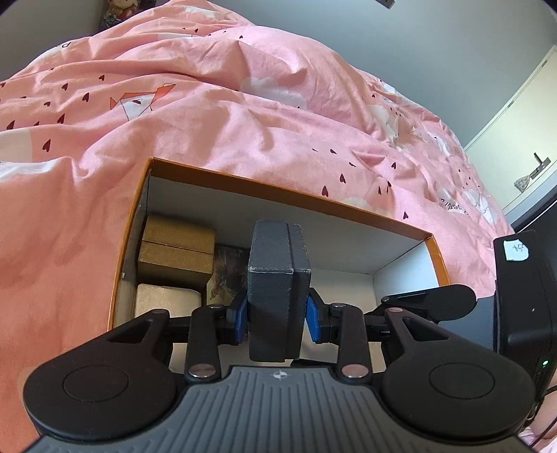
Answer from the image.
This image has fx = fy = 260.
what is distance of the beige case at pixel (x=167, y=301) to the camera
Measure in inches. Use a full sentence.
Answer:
Seen from the camera, the beige case at pixel (x=167, y=301) lies at a depth of 7.5 inches.
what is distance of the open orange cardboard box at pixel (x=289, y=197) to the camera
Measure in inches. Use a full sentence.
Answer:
Seen from the camera, the open orange cardboard box at pixel (x=289, y=197) lies at a depth of 7.7 inches.
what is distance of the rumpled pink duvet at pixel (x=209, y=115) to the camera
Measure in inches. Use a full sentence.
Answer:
Seen from the camera, the rumpled pink duvet at pixel (x=209, y=115) lies at a depth of 12.7 inches.
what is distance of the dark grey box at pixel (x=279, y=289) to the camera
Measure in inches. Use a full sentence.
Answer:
Seen from the camera, the dark grey box at pixel (x=279, y=289) lies at a depth of 4.6 inches.
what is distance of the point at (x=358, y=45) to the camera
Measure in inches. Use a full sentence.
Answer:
Seen from the camera, the point at (x=358, y=45) lies at a depth of 56.8 inches.
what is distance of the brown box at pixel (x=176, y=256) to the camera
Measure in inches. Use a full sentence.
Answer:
Seen from the camera, the brown box at pixel (x=176, y=256) lies at a depth of 7.3 inches.
